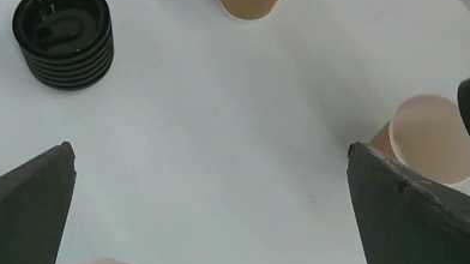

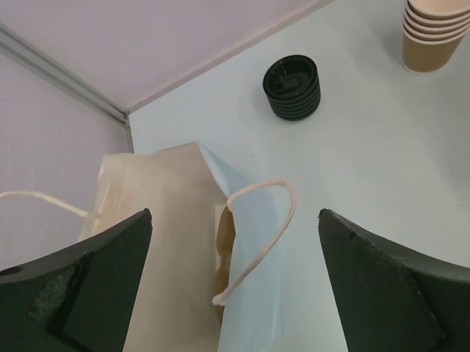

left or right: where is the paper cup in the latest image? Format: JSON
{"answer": "right"}

